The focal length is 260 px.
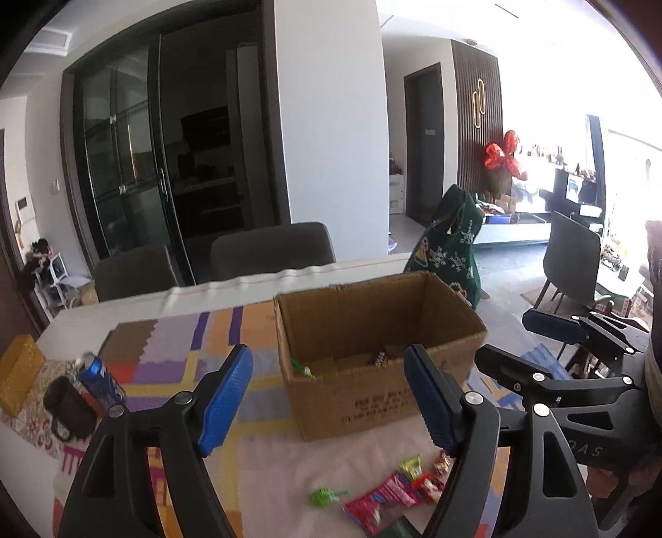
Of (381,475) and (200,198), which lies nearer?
(381,475)

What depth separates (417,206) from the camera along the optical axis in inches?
129.93

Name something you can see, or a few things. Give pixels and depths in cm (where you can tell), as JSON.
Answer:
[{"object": "dark mug", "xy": [70, 408]}, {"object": "blue can", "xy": [99, 379]}, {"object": "yellow box", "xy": [19, 373]}, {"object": "dark wrapper", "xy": [379, 358]}, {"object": "open cardboard box", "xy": [364, 410], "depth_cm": 25.6}, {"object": "pink packet", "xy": [381, 499]}]

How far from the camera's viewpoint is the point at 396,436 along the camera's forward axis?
28.0cm

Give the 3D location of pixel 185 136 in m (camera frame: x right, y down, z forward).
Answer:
(-1.480, -1.512, 2.031)

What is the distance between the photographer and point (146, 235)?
1.322m

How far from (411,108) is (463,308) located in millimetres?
3463

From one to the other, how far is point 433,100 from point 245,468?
3387 mm

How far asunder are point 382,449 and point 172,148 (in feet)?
9.753

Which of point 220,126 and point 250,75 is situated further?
point 220,126

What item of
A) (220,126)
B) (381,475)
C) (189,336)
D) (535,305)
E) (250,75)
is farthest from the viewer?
(220,126)

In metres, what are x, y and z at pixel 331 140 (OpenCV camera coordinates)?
(0.016, -0.737, 1.187)

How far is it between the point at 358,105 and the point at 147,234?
4.860 ft

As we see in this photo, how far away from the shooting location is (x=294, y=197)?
130.3cm

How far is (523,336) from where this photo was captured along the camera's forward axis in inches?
15.49

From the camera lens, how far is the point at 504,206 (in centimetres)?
205.5

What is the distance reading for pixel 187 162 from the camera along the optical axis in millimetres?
2201

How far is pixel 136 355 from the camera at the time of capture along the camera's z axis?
0.414 meters
